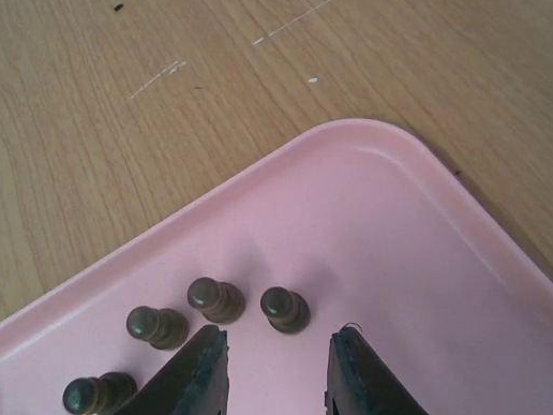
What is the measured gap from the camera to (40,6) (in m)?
0.262

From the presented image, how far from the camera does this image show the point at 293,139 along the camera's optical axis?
0.186m

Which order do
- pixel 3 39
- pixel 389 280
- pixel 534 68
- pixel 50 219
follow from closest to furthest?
pixel 389 280 → pixel 534 68 → pixel 50 219 → pixel 3 39

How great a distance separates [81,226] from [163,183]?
4.2 centimetres

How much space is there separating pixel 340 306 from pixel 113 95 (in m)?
0.158

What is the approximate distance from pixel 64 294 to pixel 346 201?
0.118 metres

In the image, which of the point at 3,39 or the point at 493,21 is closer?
the point at 493,21

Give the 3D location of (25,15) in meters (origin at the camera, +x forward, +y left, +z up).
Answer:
(0.262, 0.159, 0.122)

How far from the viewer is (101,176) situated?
20.0 centimetres

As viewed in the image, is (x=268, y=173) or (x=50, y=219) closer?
(x=268, y=173)

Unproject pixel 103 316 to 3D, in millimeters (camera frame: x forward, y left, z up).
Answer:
(169, 70, -44)

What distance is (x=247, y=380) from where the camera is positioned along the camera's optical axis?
15.0cm

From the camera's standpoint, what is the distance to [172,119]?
0.204 metres

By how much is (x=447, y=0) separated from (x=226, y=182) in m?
0.139

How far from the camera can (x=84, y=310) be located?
171mm

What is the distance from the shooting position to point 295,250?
0.164 m

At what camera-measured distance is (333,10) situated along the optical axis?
0.691 feet

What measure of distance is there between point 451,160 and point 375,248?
1.91 inches

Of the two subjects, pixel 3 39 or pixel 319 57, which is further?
pixel 3 39

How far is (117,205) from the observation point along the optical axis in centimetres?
19.2

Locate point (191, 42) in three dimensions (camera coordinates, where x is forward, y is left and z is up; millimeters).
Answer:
(222, 46, 88)

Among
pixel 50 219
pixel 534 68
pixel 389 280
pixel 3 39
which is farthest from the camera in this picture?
pixel 3 39

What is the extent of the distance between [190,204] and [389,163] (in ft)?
0.269
